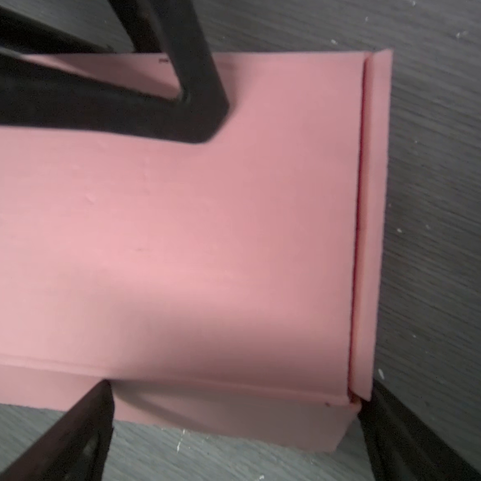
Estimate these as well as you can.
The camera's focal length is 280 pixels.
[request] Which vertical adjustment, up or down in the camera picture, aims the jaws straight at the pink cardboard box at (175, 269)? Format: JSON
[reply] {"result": "up"}
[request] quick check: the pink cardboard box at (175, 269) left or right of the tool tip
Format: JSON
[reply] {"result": "left"}
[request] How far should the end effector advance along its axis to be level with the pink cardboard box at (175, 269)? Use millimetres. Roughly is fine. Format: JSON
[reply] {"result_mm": 7}
